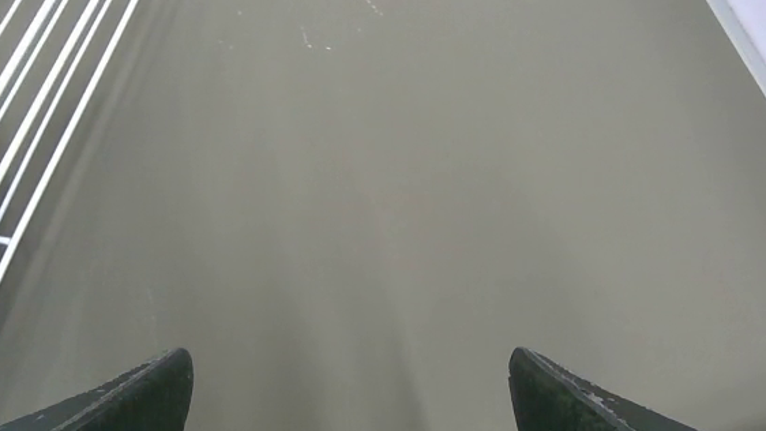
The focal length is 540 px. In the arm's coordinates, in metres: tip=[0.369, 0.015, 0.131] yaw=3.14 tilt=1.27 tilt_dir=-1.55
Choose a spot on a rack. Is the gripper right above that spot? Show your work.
Rack: at (26, 41)
Where the gripper would land: (371, 421)
Offset right in the image ≈ -0.223 m
Offset up in the image ≈ 0.242 m
Image right, in the arm's axes = (cos(yaw), sin(yaw)) = (cos(3.14), sin(3.14)) = (-1.000, 0.002)
Image up, in the arm's axes = (-sin(yaw), cos(yaw)) = (-0.002, -1.000)
Move = offset right * image right + offset up * image up = -0.223 * (-1.000, 0.002) + 0.242 * (-0.002, -1.000) = (0.223, -0.242) m
New position = tip + move = (0.369, 0.015) + (0.223, -0.242) = (0.592, -0.227) m
Length of the move = sqrt(0.223^2 + (-0.242)^2) = 0.329 m
Lined up (within 0.02 m)? 0.329 >= 0.02, so no
